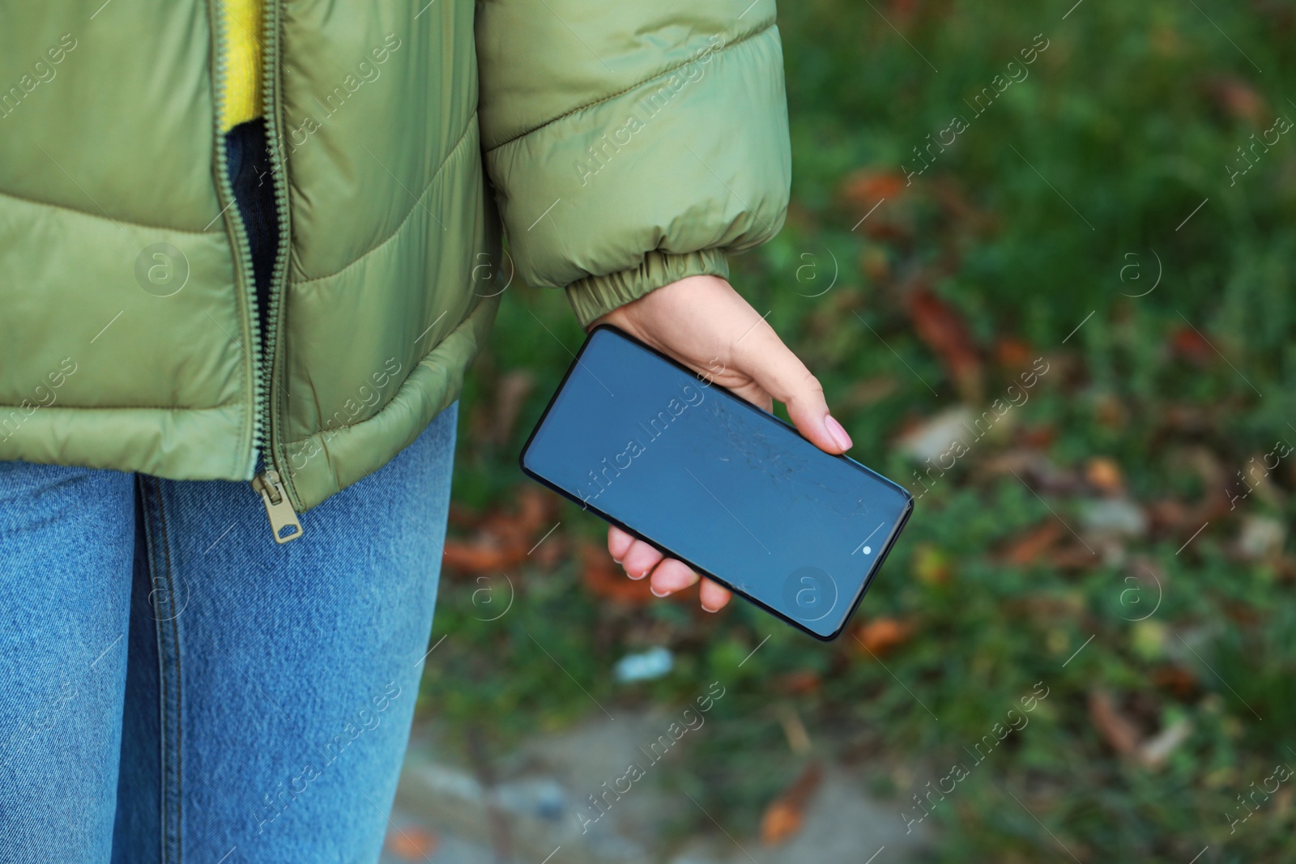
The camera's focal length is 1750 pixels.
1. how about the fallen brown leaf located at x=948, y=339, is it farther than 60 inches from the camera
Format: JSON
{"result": false}
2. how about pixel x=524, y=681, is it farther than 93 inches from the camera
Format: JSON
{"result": false}
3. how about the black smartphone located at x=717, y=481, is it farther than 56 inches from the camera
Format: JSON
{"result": false}
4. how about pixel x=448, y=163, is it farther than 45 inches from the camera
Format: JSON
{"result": false}
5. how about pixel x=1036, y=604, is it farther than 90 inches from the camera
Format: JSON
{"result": false}
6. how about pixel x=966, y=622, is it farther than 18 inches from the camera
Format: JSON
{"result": true}
